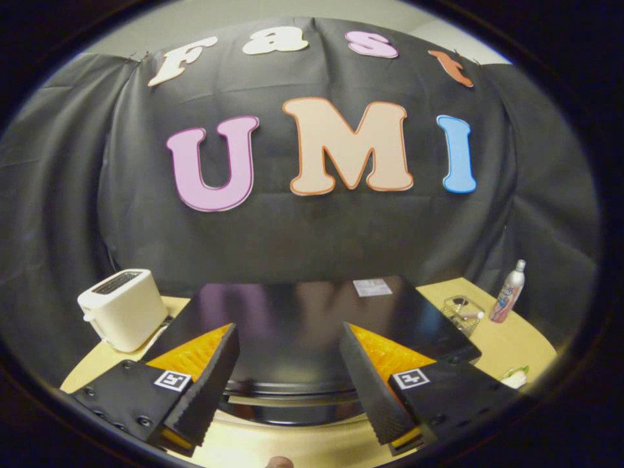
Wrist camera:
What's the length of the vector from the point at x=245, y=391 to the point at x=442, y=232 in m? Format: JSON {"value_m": 0.715}
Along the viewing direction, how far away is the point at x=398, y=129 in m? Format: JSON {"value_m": 0.516}
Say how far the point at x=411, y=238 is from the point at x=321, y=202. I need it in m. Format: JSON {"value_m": 0.307}
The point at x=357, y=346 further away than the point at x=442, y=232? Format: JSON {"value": false}
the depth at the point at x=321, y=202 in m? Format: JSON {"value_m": 0.565}
